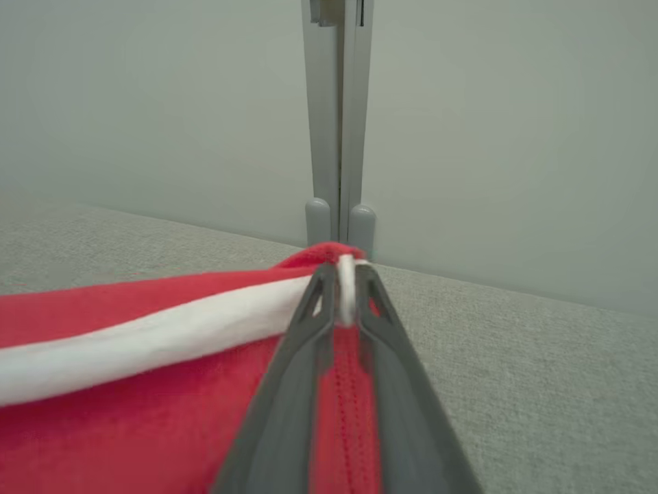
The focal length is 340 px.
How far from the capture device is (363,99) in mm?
411

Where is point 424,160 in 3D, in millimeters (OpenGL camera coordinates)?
(123, 111, -435)

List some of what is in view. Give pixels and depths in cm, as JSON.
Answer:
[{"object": "grey post", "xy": [332, 101], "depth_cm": 42.6}]

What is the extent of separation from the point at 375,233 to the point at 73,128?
21.08 inches

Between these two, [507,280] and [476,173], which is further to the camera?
[507,280]

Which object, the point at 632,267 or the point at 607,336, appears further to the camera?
the point at 632,267

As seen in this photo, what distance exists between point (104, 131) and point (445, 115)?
52.8 centimetres

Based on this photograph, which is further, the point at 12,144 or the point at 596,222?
the point at 12,144

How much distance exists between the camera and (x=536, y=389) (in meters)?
0.16

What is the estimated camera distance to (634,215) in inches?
15.62

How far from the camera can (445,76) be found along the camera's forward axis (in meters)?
0.37

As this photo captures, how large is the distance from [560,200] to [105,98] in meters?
0.66

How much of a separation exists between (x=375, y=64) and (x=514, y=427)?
0.37 meters

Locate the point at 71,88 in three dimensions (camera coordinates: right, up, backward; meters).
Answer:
(-0.397, 0.245, -0.511)

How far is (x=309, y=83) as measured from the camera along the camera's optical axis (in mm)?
418

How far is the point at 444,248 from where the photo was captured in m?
0.51

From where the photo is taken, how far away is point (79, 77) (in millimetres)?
496

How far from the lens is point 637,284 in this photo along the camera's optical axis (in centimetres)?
44.8
